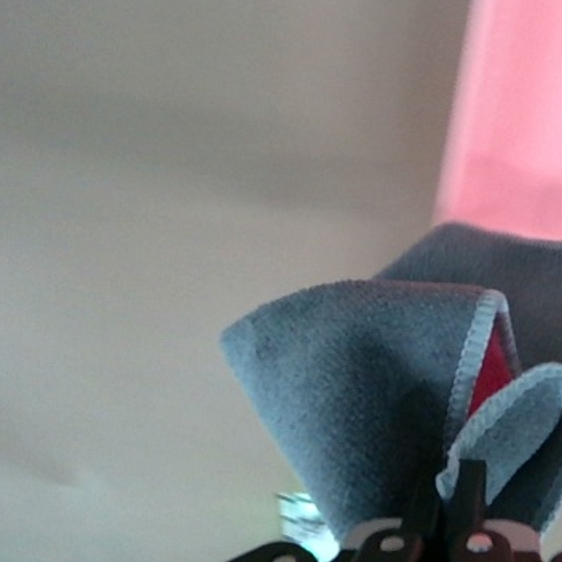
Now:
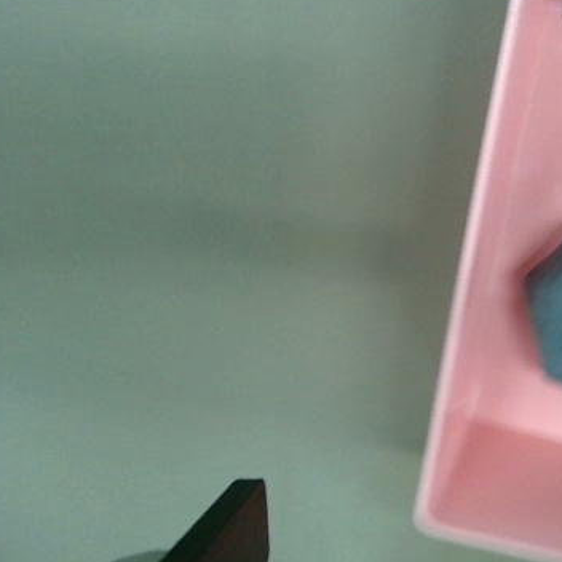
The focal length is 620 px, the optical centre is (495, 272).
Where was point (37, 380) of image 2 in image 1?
[27, 255]
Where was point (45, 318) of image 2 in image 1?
[27, 192]
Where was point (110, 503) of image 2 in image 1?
[115, 371]
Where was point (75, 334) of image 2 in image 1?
[60, 208]
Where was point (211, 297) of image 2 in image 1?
[196, 168]
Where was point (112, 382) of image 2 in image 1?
[103, 255]
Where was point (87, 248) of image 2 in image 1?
[61, 118]
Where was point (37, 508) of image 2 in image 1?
[44, 377]
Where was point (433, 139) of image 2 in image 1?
out of view
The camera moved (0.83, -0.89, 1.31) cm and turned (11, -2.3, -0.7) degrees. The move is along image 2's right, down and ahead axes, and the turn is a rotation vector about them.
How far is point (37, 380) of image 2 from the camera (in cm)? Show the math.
Same point in image 1: (27, 255)
Lens distortion: too large to triangulate
Estimated depth: about 48.8 cm
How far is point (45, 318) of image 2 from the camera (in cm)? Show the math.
Same point in image 1: (27, 192)
Lens distortion: too large to triangulate
Estimated depth: about 46.2 cm
